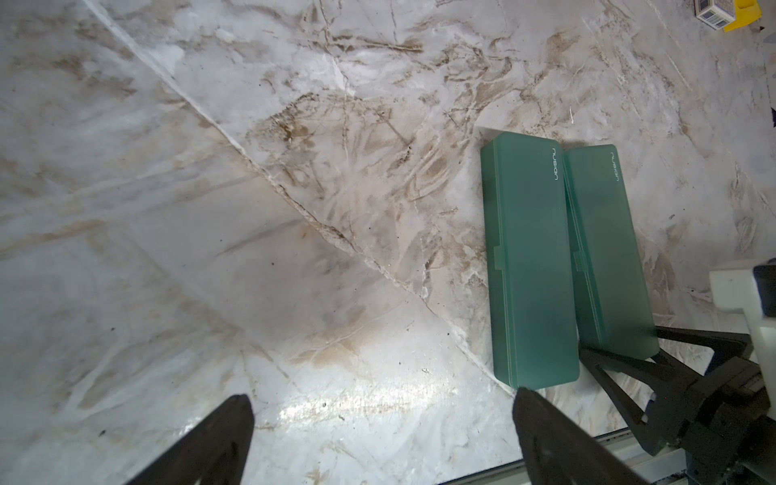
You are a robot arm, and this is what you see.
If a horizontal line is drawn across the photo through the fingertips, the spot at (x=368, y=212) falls above it.
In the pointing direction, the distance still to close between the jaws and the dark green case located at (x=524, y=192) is 16cm.
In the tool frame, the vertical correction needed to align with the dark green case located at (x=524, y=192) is 3cm up.
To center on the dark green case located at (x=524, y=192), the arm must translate right.
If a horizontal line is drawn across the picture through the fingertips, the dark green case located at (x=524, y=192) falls above it.
